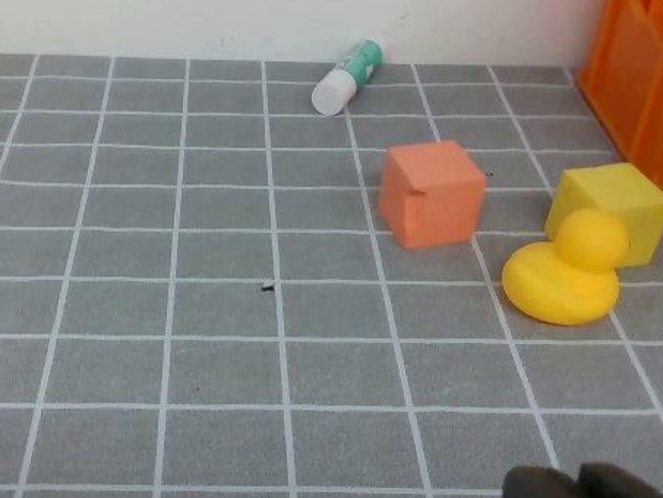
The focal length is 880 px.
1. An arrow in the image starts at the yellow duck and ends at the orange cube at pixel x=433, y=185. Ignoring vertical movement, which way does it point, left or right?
Left.
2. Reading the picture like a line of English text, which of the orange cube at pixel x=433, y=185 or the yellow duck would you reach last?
The yellow duck.
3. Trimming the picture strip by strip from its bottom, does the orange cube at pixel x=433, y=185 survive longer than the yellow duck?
Yes.
